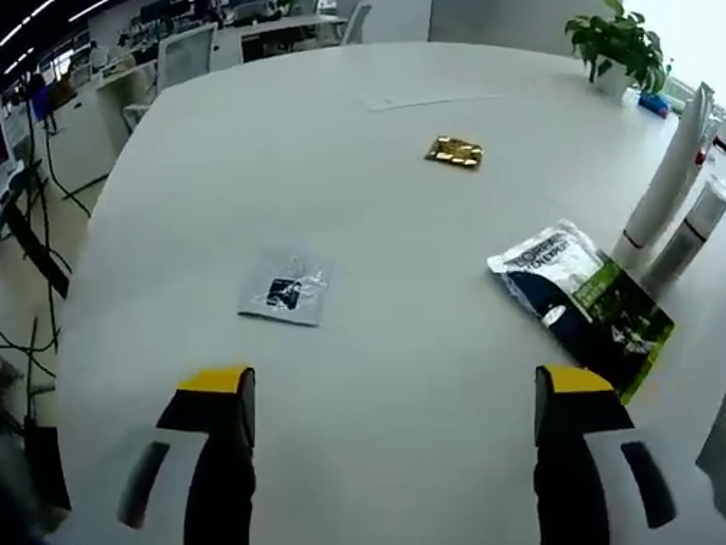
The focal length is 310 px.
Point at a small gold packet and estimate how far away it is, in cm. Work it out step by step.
Pixel: (454, 152)
Endpoints: (431, 146), (481, 158)
Size in the image = sqrt((481 - 431)^2 + (158 - 146)^2) = 51 px
Physical size ≈ 6.3 cm
Depth = focal length * physical size / size in the image = 310 * 6.3 / 51 = 38.3 cm
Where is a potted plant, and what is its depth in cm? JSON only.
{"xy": [621, 42], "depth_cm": 60.1}
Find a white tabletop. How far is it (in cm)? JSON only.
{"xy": [362, 218], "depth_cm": 26.8}
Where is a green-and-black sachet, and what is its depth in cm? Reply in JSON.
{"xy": [585, 304], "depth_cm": 20.1}
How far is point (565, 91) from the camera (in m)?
0.666
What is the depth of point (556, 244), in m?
0.247
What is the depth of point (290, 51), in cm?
266.3
